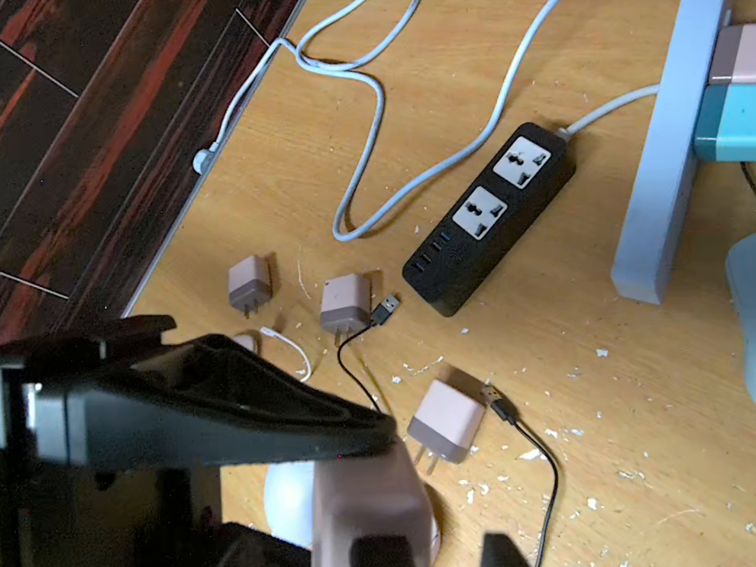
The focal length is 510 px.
Does a 9 centimeters opening suffice to grasp the power strip at (525,176) across its width? Yes.
How far is the power strip at (525,176) from me, looking through this camera? A rough figure will do. Approximately 40 centimeters.
Give me a length estimate for the power strip at (525,176). A rough figure will do. Best guess, 16 centimeters.
